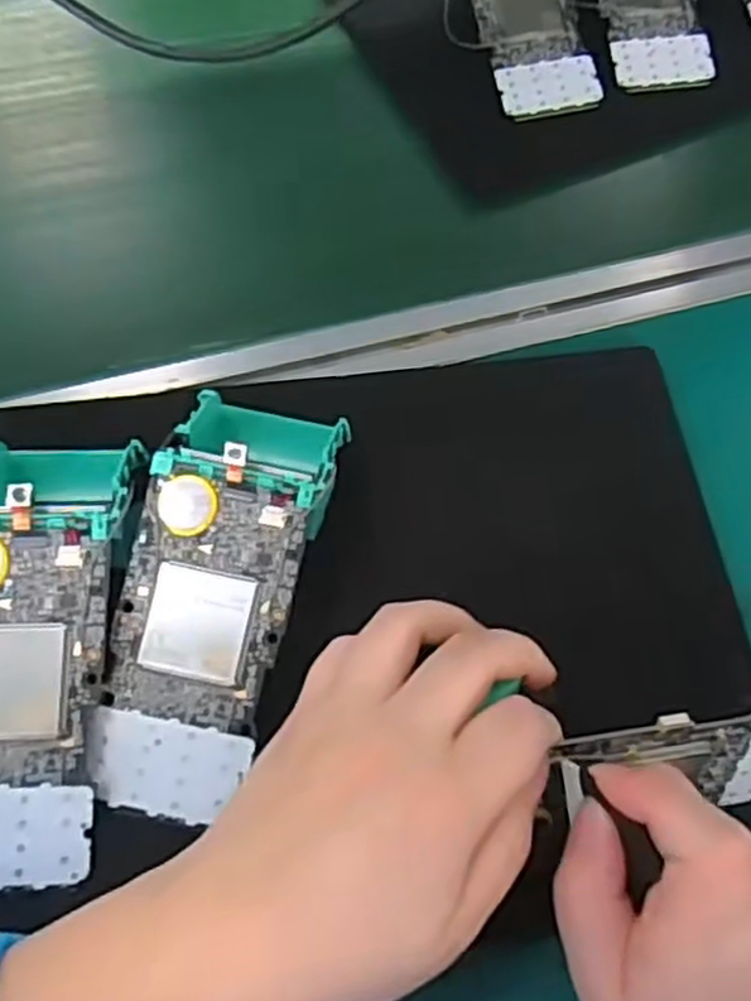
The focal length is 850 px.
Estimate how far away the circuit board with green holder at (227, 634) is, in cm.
35.2
